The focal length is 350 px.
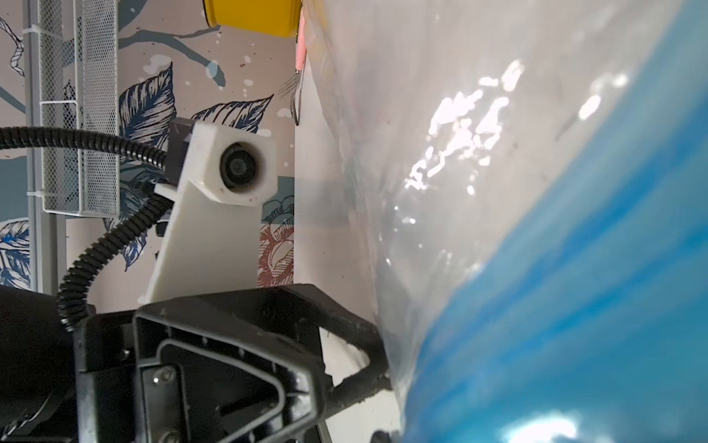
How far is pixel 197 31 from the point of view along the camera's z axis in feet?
2.25

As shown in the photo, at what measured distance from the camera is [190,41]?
684mm

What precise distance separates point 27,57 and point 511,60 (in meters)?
0.74

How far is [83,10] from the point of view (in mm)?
594

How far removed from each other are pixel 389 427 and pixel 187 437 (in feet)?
0.29

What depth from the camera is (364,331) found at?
14.1 cm

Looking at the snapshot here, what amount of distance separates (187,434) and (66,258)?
2.011 feet

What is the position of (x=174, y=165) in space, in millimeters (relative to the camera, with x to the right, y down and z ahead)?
(-78, -22, 172)

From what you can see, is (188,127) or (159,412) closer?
(159,412)

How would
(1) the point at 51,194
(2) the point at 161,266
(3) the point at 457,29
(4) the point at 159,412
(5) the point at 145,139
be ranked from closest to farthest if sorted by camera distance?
(3) the point at 457,29
(4) the point at 159,412
(2) the point at 161,266
(1) the point at 51,194
(5) the point at 145,139

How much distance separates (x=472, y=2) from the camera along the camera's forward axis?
6.9 centimetres

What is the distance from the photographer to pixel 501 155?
6.4cm

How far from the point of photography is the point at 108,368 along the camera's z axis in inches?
5.74

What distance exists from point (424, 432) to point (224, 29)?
75.2 centimetres

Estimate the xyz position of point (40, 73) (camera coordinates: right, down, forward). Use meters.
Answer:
(-0.431, -0.189, 0.581)

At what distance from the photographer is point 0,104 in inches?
24.73

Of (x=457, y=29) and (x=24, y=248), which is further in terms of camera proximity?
(x=24, y=248)

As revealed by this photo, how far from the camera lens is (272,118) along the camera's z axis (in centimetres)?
71.6

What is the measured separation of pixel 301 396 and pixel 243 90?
681 millimetres

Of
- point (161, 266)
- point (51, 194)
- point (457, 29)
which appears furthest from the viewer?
point (51, 194)

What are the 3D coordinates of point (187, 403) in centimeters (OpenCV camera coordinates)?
(-6.0, 6.3, 13.5)

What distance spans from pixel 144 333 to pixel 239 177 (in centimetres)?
7.0

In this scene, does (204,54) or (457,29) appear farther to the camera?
(204,54)
